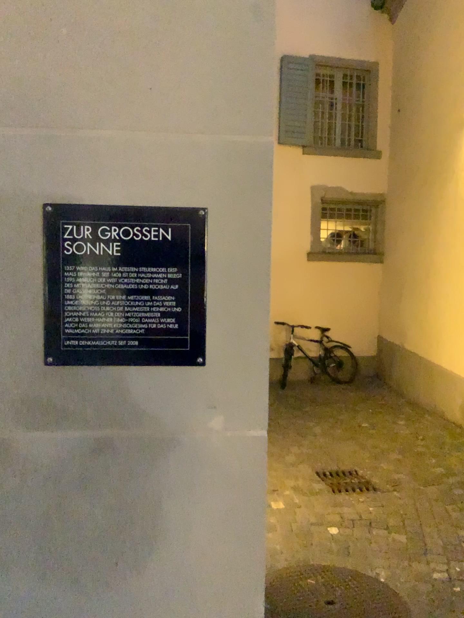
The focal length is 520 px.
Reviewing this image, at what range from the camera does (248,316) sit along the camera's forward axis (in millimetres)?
912

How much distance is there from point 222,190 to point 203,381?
1.10 ft

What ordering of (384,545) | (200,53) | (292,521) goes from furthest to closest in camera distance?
(292,521), (384,545), (200,53)

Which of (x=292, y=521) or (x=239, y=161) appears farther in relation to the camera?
(x=292, y=521)

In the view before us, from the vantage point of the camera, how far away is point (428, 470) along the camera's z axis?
4082mm

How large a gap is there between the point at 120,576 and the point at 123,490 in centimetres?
16

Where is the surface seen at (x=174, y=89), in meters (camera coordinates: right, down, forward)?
(-0.10, -0.36, 0.88)

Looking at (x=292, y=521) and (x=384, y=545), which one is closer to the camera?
(x=384, y=545)

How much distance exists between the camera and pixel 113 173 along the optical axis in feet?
2.91

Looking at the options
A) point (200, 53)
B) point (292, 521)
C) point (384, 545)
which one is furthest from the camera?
point (292, 521)

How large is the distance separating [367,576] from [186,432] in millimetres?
2165

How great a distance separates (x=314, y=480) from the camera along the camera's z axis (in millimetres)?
3920

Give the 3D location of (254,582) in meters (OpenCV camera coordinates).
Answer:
(0.04, 0.51, 0.95)

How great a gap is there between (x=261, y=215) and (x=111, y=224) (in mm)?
259

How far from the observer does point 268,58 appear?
87 cm

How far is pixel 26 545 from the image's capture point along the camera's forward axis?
3.02 ft

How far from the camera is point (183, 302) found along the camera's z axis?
2.96 feet

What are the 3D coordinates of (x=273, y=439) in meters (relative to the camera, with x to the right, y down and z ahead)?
(0.40, 1.31, 4.95)

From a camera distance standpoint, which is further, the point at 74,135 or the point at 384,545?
the point at 384,545

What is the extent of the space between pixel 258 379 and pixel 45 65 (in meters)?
0.65

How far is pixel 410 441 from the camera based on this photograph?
483 centimetres

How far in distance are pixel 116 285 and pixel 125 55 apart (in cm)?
39

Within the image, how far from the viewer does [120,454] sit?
0.92m
